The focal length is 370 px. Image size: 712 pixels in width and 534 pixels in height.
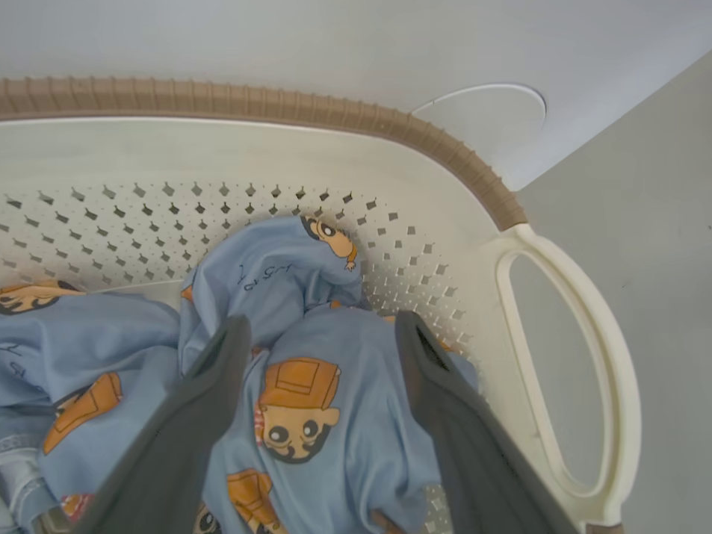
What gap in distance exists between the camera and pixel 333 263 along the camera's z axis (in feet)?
0.638

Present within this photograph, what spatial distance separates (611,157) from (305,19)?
421mm

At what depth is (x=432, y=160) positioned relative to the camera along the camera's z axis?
15.7cm

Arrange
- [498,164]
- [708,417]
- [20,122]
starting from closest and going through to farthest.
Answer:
[20,122]
[498,164]
[708,417]

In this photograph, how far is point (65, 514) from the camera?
0.148 m

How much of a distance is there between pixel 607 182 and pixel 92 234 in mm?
464

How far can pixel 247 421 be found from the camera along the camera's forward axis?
0.158 metres

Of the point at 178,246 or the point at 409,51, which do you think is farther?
the point at 178,246

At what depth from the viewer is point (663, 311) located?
36.7 centimetres

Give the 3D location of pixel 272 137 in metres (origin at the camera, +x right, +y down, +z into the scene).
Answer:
(-0.034, -0.053, 0.147)

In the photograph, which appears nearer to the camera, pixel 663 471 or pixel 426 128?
pixel 426 128

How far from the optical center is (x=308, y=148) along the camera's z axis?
155 mm

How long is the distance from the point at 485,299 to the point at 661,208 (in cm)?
38.7

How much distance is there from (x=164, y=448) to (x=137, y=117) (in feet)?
0.379

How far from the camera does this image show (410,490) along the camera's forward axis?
5.95 inches

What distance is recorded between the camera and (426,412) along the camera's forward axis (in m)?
0.082

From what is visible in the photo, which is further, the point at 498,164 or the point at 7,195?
the point at 498,164

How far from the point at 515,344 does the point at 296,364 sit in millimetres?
95

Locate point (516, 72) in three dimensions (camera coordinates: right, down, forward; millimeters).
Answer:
(78, -95, 181)

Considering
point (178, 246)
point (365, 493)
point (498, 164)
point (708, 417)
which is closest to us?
point (365, 493)

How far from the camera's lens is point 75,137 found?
0.401 ft

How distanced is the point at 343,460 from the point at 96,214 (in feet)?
0.498

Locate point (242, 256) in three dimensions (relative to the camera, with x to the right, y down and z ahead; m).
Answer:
(-0.058, -0.005, 0.183)
